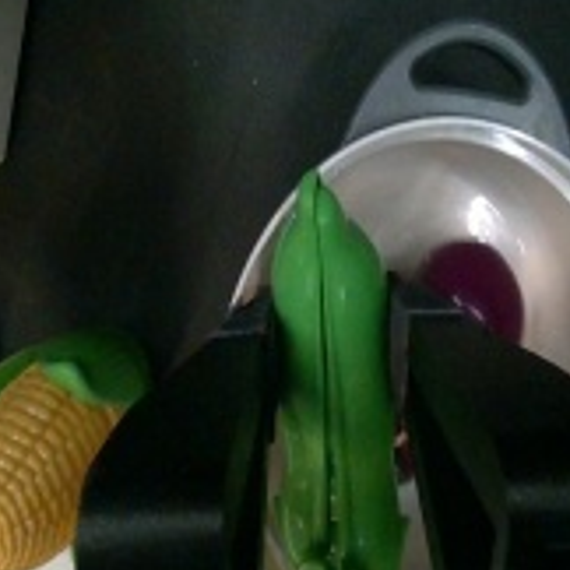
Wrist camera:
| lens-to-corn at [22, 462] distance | 140mm |
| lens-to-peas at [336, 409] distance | 118mm |
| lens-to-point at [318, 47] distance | 177mm |
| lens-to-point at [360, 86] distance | 178mm |
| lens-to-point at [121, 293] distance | 195mm |
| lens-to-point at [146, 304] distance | 196mm |
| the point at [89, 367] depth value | 152mm |
